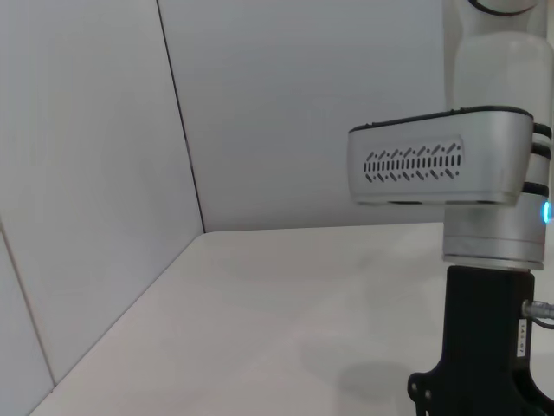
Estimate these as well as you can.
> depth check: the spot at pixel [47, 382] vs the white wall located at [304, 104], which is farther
white wall located at [304, 104]
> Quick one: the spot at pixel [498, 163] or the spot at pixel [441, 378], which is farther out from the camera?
spot at pixel [441, 378]
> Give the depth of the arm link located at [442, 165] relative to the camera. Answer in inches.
11.5
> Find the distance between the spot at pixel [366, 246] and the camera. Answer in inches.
28.3
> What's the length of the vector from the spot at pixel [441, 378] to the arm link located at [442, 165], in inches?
5.1
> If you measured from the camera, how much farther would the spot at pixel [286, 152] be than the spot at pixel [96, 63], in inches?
7.7
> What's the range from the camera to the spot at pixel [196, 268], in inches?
28.9
